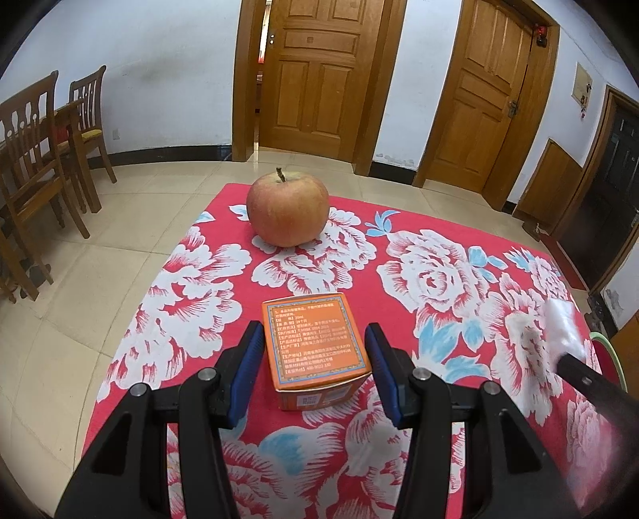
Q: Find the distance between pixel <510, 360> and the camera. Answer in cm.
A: Relative to the camera, pixel <510, 360> sits at a depth of 15.4 cm.
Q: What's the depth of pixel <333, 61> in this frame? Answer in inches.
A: Relative to the camera, pixel <333, 61> sits at a depth of 50.3 in.
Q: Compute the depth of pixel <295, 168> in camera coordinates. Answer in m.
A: The distance from the camera to pixel <295, 168> is 1.618 m.
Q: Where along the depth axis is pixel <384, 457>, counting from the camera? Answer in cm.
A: In this image, the depth of pixel <384, 457> is roughly 10.4 cm.
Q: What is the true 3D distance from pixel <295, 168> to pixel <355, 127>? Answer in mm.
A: Straight-line distance, pixel <295, 168> to pixel <355, 127>: 545 mm.
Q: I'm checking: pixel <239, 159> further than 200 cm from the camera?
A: No
